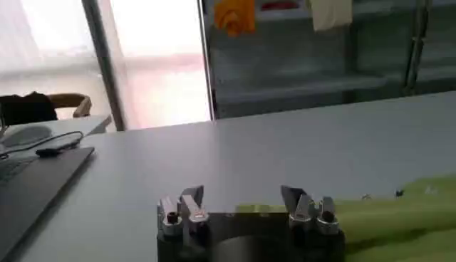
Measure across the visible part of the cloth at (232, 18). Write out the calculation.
Physical size ≈ 17.7 cm
Opposite edges: (214, 18), (254, 18)
Size in the image = 254 - 214 = 40 px
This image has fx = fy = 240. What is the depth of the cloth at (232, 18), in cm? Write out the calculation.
Depth = focal length · physical size / size in the image = 240 · 17.7 / 40 = 106.2 cm
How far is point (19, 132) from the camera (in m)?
0.604
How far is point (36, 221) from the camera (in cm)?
29.3
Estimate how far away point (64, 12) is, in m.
1.496
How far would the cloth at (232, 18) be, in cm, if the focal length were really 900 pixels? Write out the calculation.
Depth = focal length · physical size / size in the image = 900 · 17.7 / 40 = 398.2 cm
